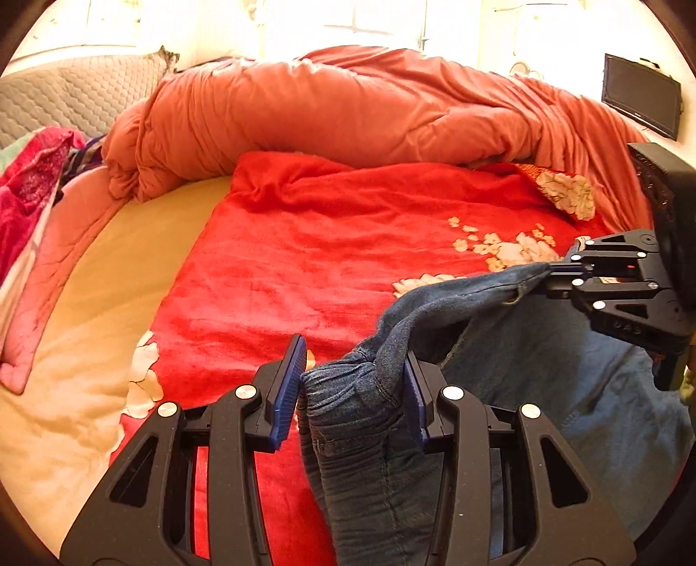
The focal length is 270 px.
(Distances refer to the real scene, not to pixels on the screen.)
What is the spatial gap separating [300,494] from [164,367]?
140mm

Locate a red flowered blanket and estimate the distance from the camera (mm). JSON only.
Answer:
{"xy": [330, 252], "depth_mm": 302}

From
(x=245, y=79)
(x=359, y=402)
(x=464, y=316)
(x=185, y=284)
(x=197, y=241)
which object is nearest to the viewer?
(x=359, y=402)

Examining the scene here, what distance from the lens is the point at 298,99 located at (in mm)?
368

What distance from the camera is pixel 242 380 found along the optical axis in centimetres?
17.3

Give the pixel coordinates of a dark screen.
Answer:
(640, 102)

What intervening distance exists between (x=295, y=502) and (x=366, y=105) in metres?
0.51

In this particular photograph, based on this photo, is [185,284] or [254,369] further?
[185,284]

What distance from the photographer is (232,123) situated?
0.39 meters

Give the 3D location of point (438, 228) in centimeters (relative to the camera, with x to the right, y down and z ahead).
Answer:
(12.8, -7.0, 35.6)

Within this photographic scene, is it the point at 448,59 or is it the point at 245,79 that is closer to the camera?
the point at 245,79

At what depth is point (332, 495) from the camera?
4.04 inches

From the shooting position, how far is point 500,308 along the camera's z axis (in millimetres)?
135

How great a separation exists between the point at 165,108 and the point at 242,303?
0.45 meters

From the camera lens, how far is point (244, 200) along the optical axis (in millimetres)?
370

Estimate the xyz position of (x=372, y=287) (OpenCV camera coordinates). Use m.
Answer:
(0.024, 0.008, 0.261)

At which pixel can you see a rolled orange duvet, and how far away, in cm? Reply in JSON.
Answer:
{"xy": [348, 109], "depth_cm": 38.5}

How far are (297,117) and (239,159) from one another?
0.13 m

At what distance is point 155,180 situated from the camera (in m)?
0.43

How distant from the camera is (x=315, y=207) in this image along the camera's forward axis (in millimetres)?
368
